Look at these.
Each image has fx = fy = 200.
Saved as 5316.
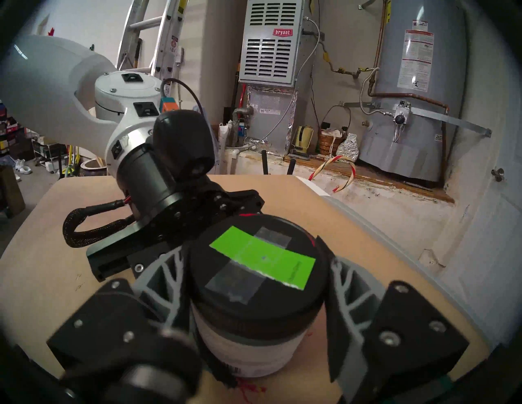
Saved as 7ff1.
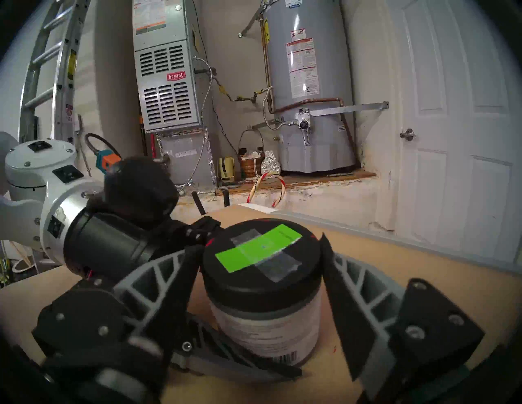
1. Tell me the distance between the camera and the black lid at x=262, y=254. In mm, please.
I'd estimate 104 mm.
